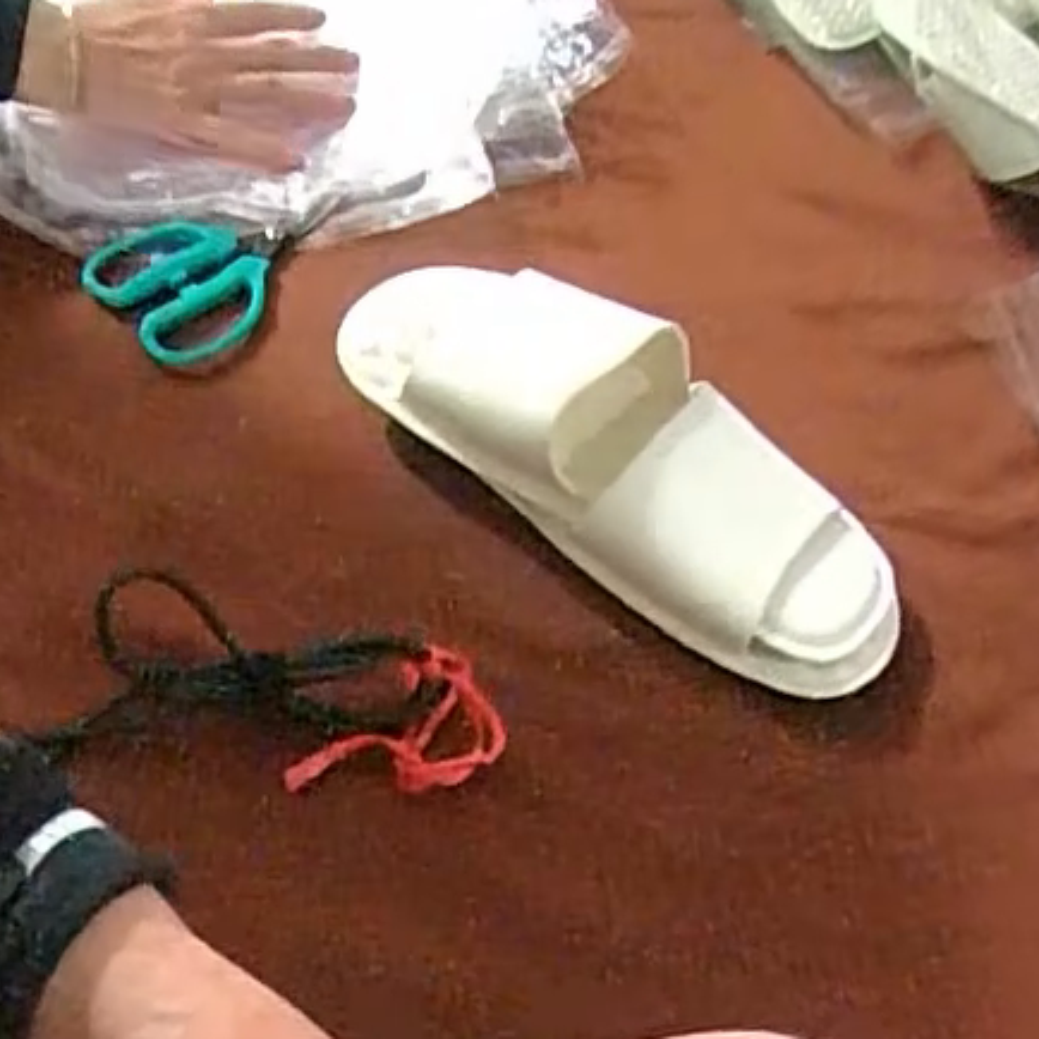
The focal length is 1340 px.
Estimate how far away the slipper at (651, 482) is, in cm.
61.6
